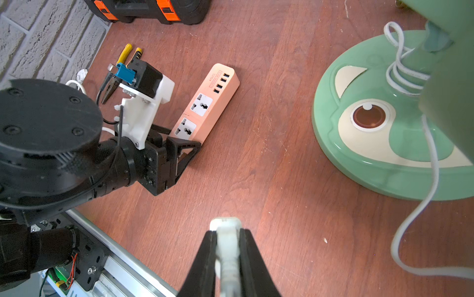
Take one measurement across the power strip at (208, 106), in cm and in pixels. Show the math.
Real span ≈ 5.8 cm
Edge pixels: (193, 97), (220, 114)
Span in pixels = √((220 − 193)² + (114 − 97)²) = 32 px
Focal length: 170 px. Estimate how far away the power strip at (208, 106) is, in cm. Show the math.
Depth = focal length × real span ÷ span in pixels = 170 × 5.8 ÷ 32 = 30.8 cm
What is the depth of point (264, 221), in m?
0.250
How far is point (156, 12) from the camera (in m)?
0.396
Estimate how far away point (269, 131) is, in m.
0.282
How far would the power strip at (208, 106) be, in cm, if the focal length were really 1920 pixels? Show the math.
Depth = focal length × real span ÷ span in pixels = 1920 × 5.8 ÷ 32 = 348.0 cm
